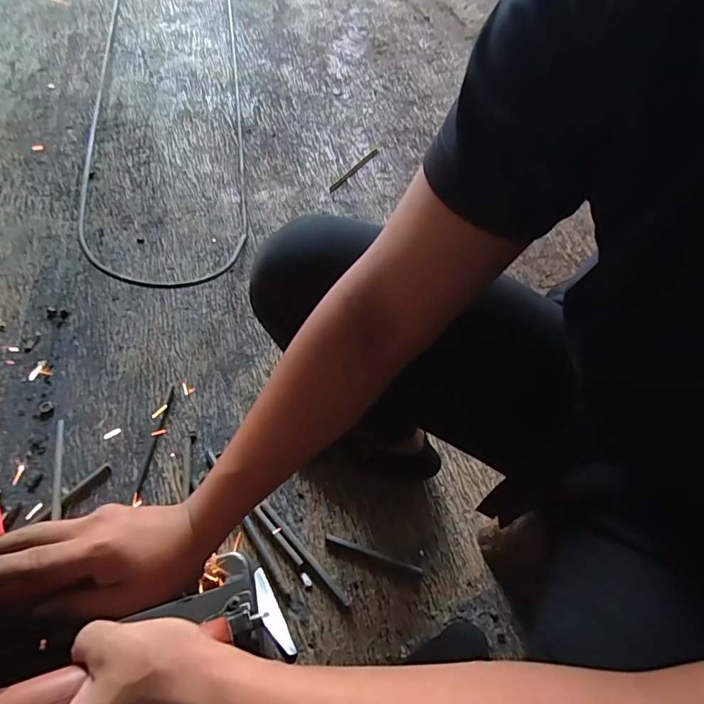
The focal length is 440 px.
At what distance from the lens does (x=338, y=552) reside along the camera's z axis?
665mm

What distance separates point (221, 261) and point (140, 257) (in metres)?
0.174

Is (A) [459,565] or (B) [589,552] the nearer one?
(B) [589,552]

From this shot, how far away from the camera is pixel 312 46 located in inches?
60.73

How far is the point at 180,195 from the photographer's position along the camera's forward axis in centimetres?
106.6

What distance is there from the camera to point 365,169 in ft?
3.863

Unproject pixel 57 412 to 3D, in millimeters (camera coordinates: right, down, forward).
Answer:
(-505, 104, 754)

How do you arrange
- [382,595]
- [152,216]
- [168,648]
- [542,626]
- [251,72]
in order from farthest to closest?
[251,72], [152,216], [382,595], [542,626], [168,648]

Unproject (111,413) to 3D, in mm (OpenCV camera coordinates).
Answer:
(-417, 106, 760)

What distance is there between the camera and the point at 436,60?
1.563 metres

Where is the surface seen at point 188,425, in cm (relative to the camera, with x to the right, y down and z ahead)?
(-28.1, 12.6, 75.1)

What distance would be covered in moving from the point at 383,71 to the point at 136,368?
4.291ft

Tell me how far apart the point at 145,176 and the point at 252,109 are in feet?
1.341

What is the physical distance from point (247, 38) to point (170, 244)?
3.381 feet

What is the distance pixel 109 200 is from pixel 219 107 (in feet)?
1.561

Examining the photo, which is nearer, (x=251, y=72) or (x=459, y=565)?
(x=459, y=565)

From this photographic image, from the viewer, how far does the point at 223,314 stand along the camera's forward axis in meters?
0.882

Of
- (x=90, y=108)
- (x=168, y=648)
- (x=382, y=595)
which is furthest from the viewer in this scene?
(x=90, y=108)

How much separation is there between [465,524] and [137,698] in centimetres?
56.5

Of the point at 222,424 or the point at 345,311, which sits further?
the point at 222,424

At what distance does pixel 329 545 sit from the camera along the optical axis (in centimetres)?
66.6

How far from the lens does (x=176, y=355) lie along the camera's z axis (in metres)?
0.828

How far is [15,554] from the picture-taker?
284 mm
